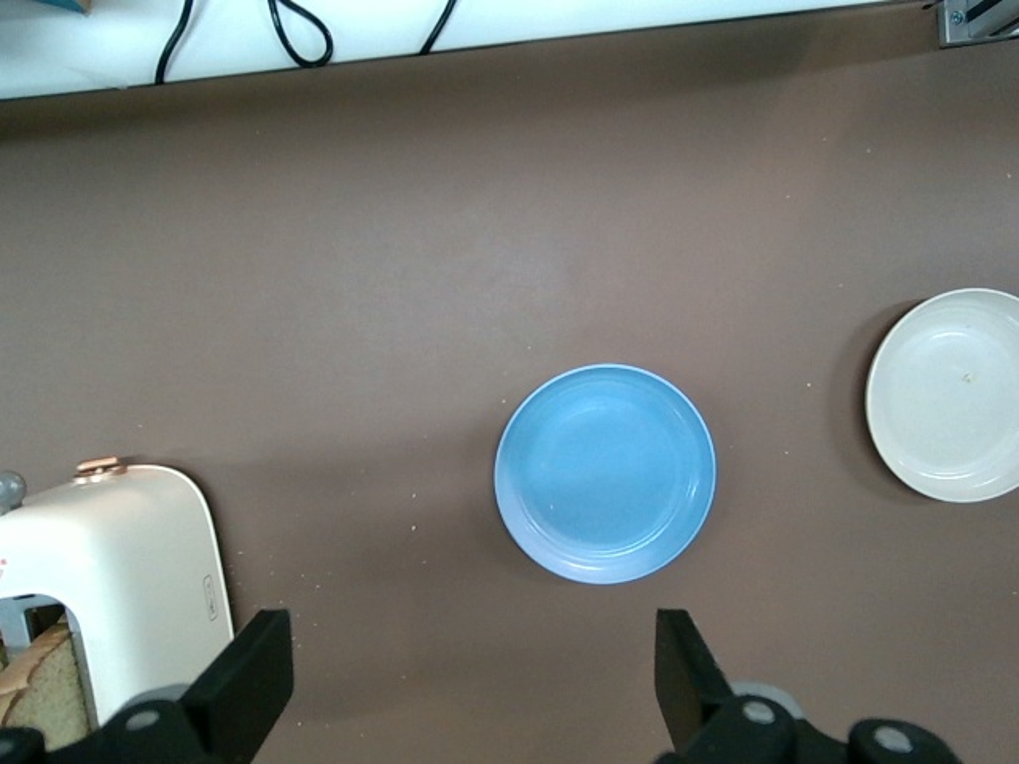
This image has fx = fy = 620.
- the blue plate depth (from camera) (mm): 562
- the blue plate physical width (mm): 197
